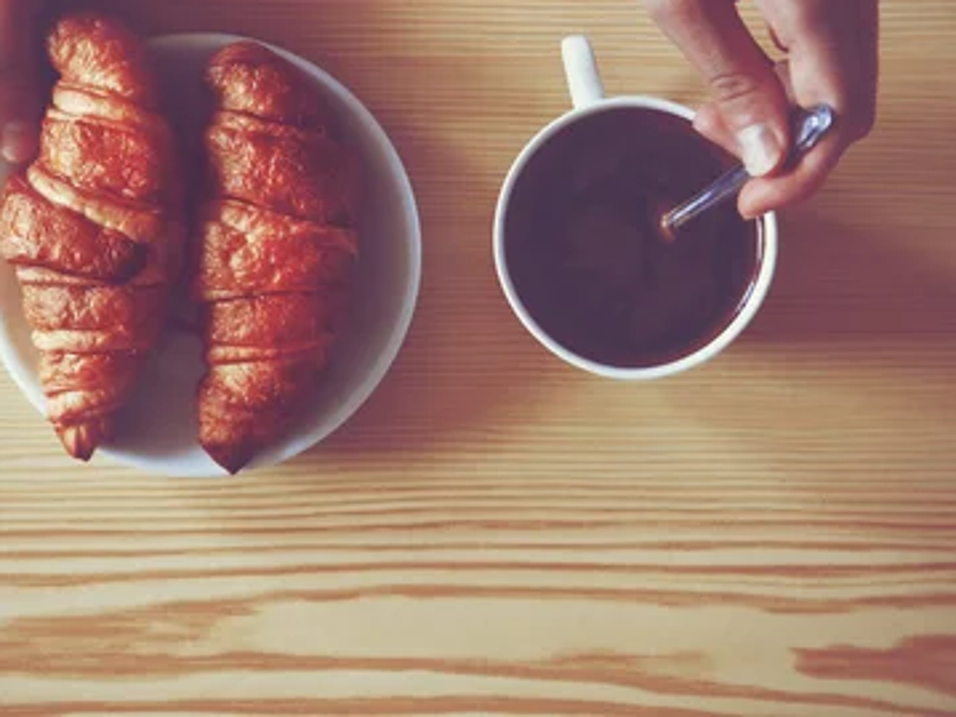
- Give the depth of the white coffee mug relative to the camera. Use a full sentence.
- The white coffee mug is at a depth of 51.9 cm.
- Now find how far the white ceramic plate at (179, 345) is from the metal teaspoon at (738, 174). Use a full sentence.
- The distance from the metal teaspoon at (738, 174) to the white ceramic plate at (179, 345) is 19.1 cm.
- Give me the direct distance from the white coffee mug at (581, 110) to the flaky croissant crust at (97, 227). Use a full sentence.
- The distance of the white coffee mug at (581, 110) from the flaky croissant crust at (97, 227) is about 15.7 cm.
